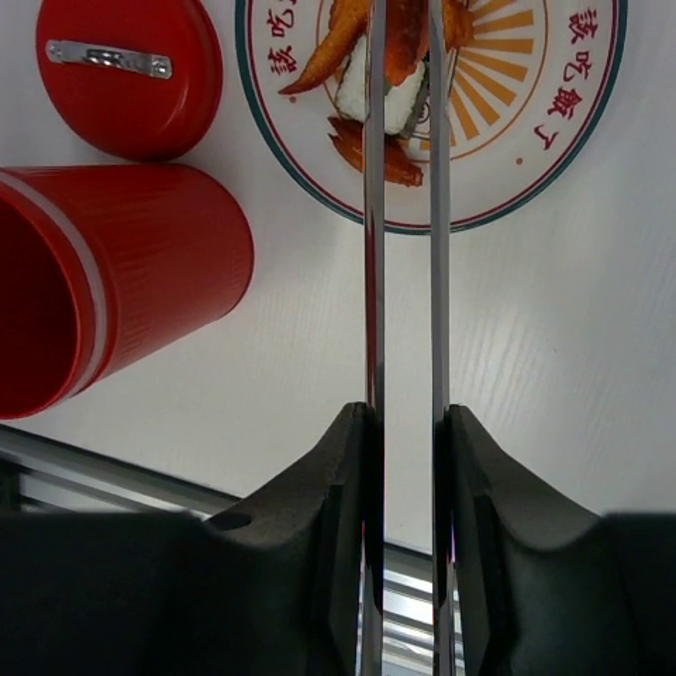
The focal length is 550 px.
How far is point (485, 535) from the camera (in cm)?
4.0
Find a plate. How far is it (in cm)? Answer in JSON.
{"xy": [533, 76], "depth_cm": 28.8}
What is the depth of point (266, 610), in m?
0.041
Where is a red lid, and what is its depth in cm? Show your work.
Position in the image: (138, 104)
Edges: (42, 80), (221, 80)
Size in pixels = 221 - 42 = 179 px
Real size ≈ 10.4 cm
Depth = focal length × real size / size in pixels = 550 × 10.4 / 179 = 32.0 cm
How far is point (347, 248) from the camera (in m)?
0.341
